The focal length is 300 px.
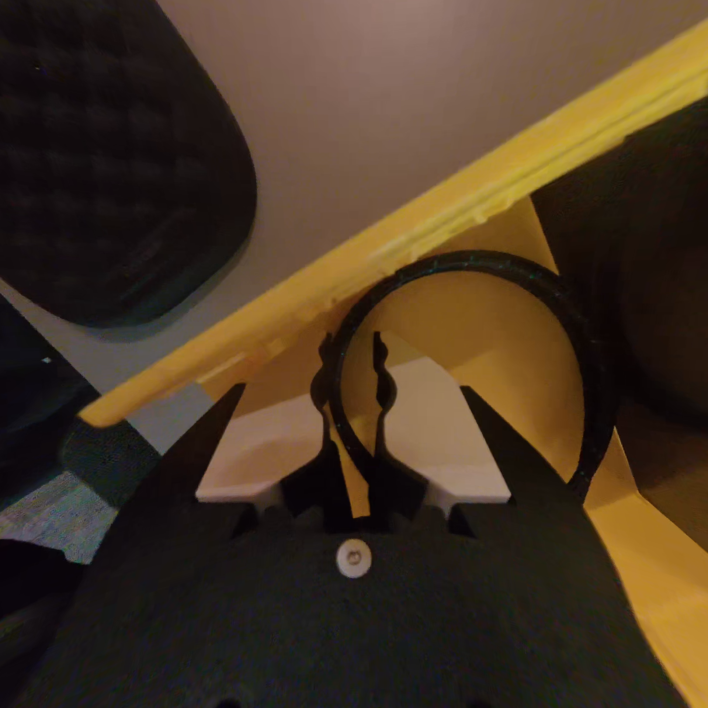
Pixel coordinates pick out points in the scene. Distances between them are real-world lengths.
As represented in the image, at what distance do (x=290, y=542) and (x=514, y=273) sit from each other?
0.14 m

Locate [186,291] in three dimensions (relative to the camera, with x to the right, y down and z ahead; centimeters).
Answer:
(-8.2, -3.0, 14.6)

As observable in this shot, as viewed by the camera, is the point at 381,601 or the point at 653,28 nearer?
the point at 381,601

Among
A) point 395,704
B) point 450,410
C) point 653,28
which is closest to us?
point 395,704

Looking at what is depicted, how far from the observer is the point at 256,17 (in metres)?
0.12

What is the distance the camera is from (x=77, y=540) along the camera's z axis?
114.9 centimetres

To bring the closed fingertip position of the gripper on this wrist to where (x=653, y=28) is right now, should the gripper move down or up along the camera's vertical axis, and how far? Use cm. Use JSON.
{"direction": "up", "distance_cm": 12.1}

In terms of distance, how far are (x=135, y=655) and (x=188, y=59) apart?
0.17m

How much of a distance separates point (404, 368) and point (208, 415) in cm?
6.2

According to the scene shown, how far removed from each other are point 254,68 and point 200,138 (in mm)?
40

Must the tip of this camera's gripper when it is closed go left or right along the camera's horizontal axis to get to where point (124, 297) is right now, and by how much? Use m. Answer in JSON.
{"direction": "left", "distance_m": 0.105}

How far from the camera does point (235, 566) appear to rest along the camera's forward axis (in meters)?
0.05

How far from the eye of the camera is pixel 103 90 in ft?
0.36

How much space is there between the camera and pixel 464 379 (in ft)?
0.53

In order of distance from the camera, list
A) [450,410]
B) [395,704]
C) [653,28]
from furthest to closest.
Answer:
1. [653,28]
2. [450,410]
3. [395,704]

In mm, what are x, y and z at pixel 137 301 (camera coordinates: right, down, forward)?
(-101, -25, 139)

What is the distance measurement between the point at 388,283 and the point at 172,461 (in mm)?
110

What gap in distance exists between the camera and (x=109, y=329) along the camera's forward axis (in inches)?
6.19

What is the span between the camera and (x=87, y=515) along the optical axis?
1.12 meters

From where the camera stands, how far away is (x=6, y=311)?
245 millimetres

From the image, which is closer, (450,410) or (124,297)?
(450,410)

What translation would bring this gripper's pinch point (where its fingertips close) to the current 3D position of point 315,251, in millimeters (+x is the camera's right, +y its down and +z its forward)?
(-19, -42, 0)

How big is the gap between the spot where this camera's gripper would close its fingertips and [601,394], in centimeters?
12.7

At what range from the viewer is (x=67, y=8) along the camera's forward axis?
10.5 centimetres

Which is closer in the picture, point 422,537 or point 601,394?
point 422,537

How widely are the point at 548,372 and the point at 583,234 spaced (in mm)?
70

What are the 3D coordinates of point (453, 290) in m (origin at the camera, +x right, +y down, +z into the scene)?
(0.050, -0.032, 0.149)
